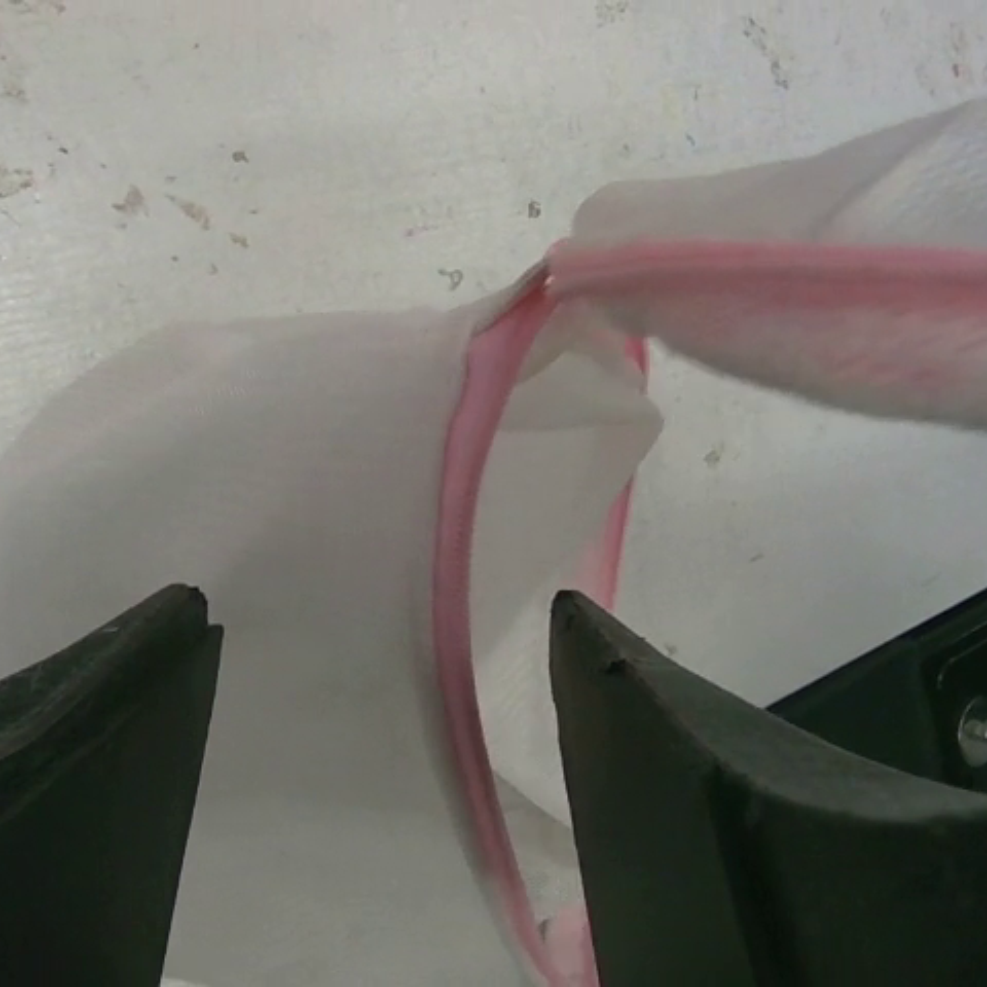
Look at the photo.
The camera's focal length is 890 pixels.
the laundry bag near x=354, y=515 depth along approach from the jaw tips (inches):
3.1
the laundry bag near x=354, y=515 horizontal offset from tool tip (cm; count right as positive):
-1.1
